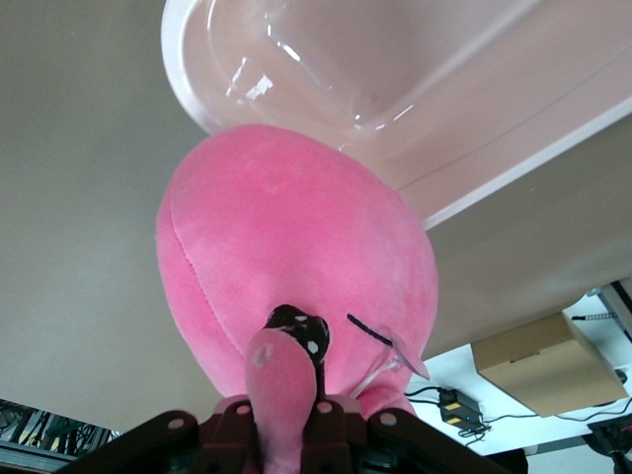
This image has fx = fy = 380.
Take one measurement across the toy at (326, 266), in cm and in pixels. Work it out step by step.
Real span ≈ 16.9 cm
Endpoints: (185, 339), (417, 220)
Span in the image = √((417 - 185)² + (339 - 220)²) = 261 px
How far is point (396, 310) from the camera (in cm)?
22.3
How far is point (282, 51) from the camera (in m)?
0.336
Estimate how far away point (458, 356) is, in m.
0.732
